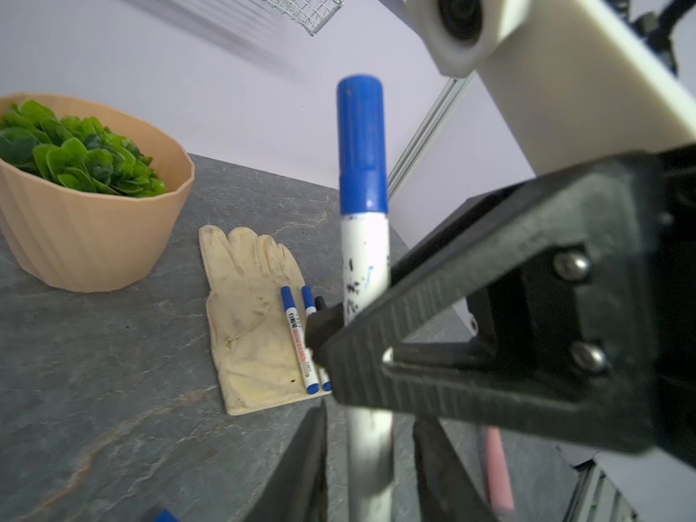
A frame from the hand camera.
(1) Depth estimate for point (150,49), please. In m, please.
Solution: 0.430
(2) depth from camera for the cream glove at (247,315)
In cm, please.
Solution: 34.9
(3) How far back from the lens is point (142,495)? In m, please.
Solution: 0.218
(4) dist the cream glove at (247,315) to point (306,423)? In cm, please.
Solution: 28.3
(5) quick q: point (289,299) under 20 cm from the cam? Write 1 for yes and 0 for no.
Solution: 0
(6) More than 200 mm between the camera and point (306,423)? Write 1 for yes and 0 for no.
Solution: 0
